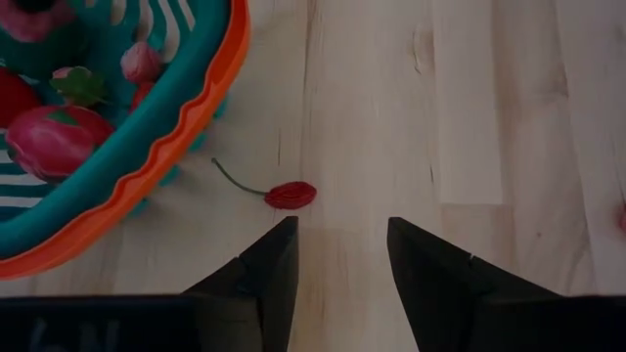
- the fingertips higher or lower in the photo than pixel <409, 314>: higher
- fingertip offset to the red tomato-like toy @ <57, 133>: left: 0.147 m / up: 0.021 m / forward: 0.067 m
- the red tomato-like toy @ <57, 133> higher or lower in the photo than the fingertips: higher
